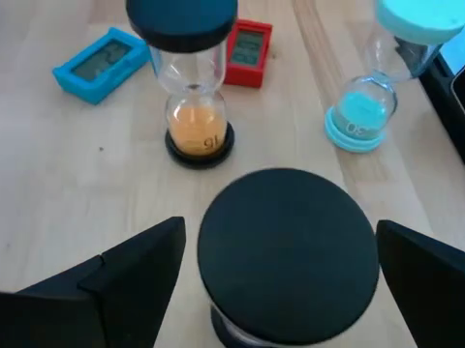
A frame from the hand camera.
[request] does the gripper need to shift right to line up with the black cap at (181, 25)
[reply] No.
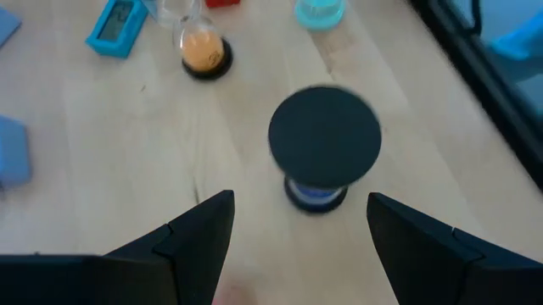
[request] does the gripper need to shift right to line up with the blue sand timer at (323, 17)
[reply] Yes.
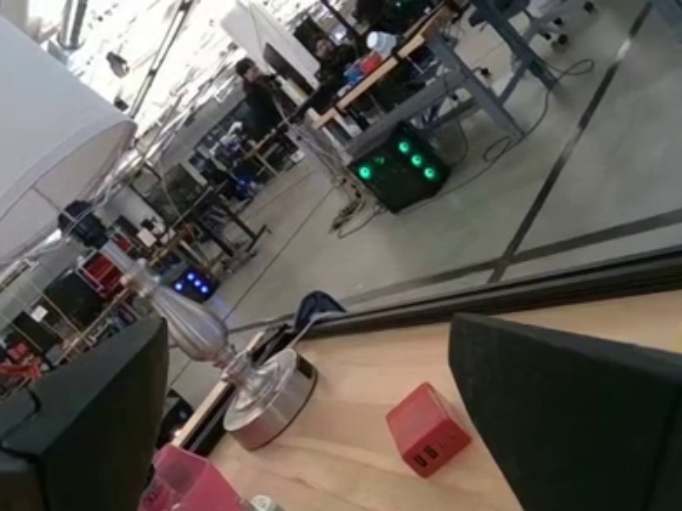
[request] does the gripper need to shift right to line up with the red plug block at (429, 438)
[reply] Yes.
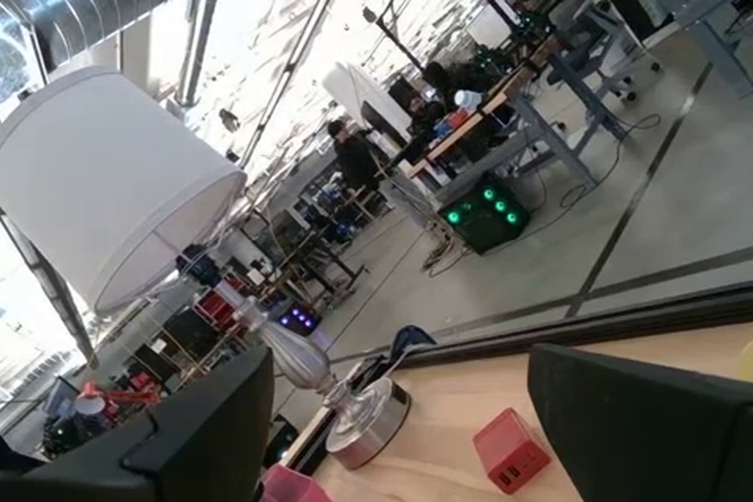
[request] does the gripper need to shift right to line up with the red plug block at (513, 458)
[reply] Yes.
